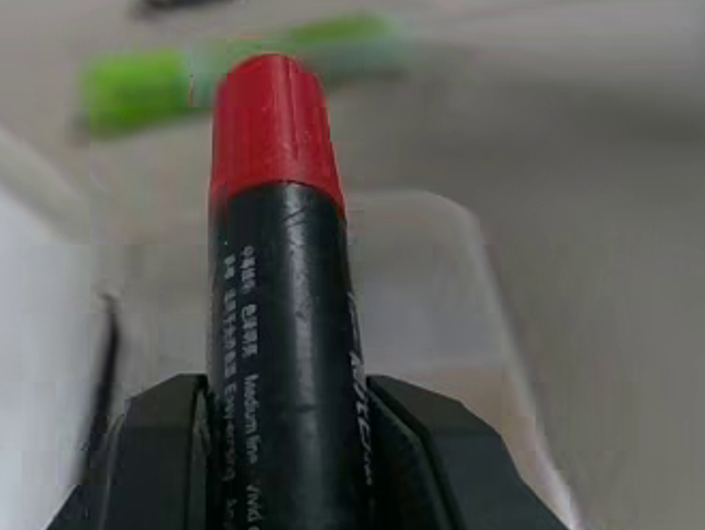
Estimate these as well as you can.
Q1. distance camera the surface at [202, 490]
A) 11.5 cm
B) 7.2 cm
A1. B

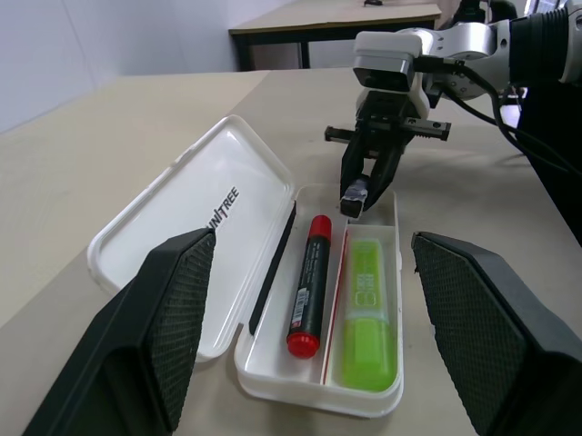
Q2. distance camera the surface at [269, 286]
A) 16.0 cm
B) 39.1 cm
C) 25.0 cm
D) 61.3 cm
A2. C

